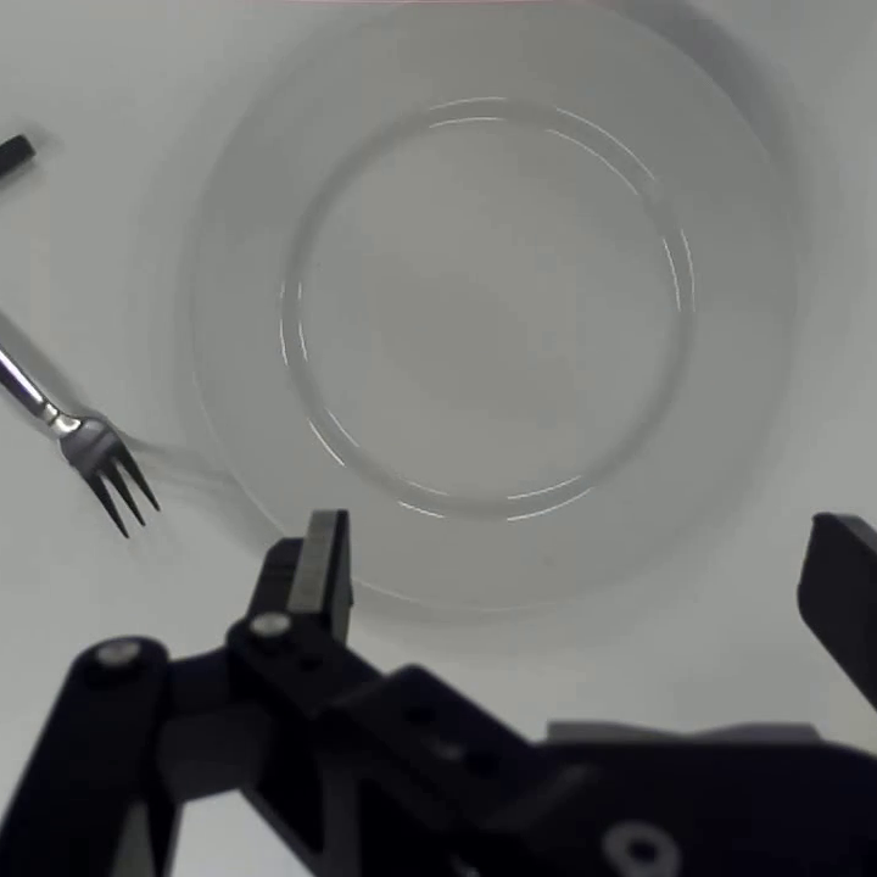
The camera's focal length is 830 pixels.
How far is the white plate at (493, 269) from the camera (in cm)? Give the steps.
Physical size ≈ 25.3 cm
Opposite edges: (193, 306), (793, 306)
Apparent size = 793 − 193 = 600 px
Distance from the camera = focal length × physical size / apparent size = 830 × 25.3 / 600 = 35.0 cm
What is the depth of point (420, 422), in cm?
37.0
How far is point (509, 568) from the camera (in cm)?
37.0
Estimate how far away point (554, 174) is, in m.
0.356
